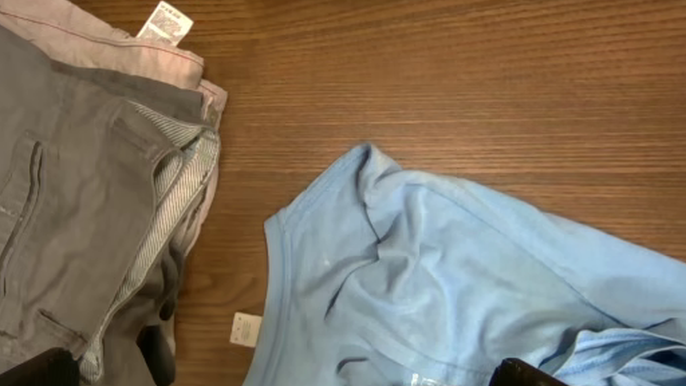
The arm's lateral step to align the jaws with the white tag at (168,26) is 0.11 m left.
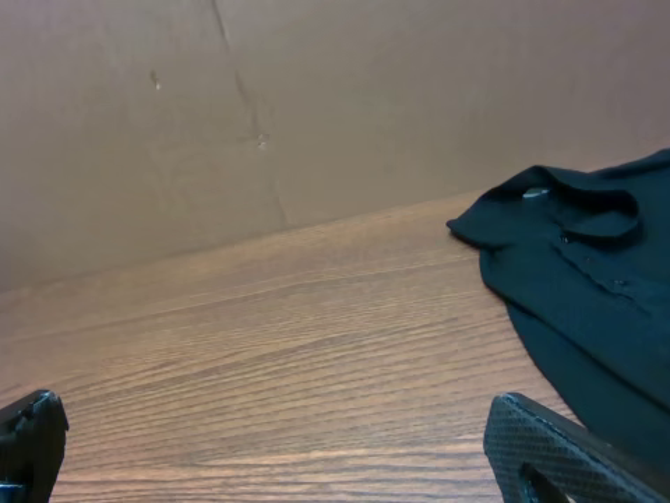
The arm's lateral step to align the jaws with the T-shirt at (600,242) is 0.27 m right.
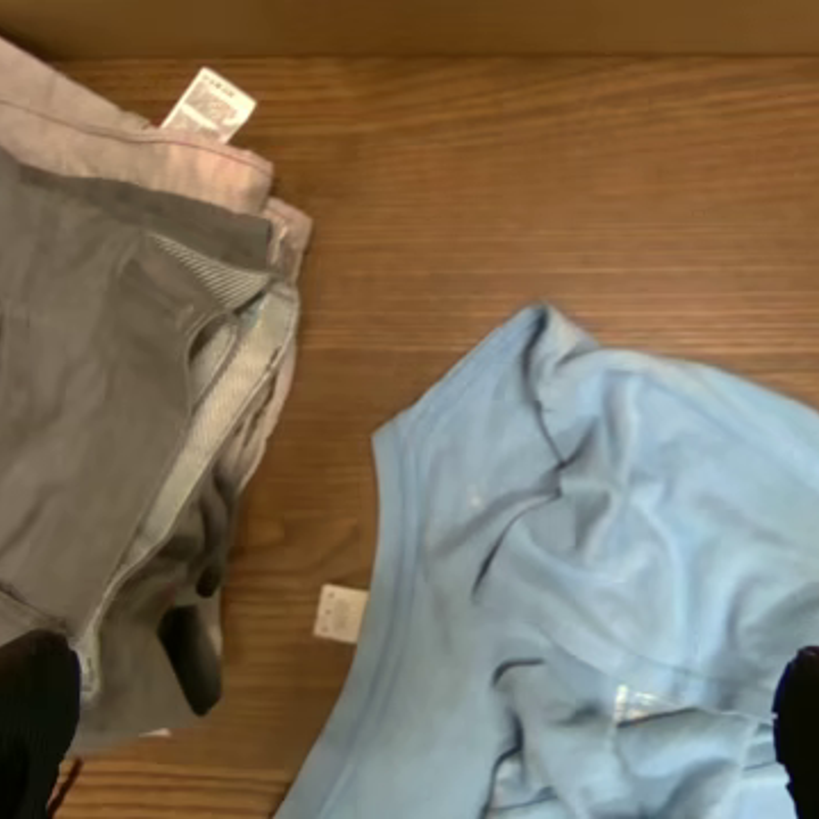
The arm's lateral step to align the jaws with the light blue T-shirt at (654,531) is 0.11 m right.
